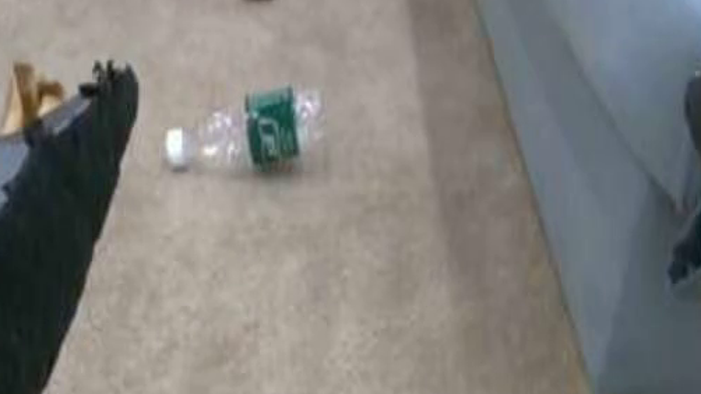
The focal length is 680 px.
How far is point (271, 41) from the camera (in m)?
1.02
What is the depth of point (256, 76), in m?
0.94
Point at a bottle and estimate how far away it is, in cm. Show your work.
Pixel: (278, 123)
Edge pixels: (165, 148), (321, 121)
Size in pixels = sqrt((321 - 165)**2 + (148 - 121)**2) = 158 px
True size ~ 17.7 cm
Depth = focal length * true size / size in pixels = 680 * 17.7 / 158 = 76.2 cm
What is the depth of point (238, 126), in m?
0.78
